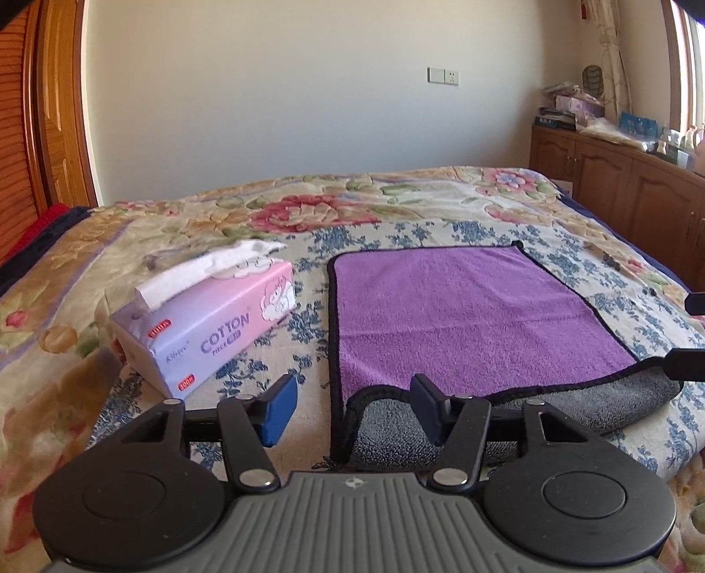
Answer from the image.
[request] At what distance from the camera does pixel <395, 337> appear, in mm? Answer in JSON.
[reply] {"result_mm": 281}
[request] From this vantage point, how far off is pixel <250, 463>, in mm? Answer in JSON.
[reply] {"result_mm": 65}
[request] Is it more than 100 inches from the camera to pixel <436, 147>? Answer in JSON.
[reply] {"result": false}
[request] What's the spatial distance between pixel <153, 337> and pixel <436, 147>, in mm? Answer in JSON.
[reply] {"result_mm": 1730}
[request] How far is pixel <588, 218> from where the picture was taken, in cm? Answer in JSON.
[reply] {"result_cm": 68.2}
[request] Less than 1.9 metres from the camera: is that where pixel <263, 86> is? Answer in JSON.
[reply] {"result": true}
